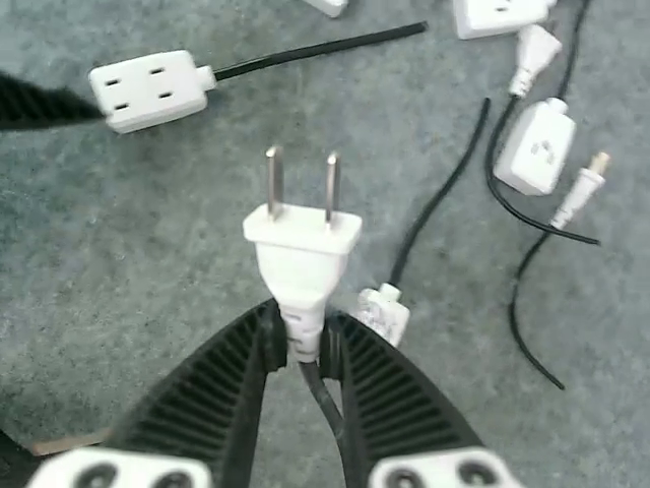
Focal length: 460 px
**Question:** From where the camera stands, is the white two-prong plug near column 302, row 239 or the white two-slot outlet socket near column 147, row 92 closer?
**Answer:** the white two-prong plug

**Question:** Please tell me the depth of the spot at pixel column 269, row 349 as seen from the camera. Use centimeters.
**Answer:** around 11.6 cm

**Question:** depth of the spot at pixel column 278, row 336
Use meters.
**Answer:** around 0.120 m

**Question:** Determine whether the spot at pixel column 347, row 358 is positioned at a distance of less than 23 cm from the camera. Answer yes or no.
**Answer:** yes

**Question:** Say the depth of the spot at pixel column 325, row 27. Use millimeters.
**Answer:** around 259 mm

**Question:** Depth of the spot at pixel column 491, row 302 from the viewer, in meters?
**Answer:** around 0.294 m

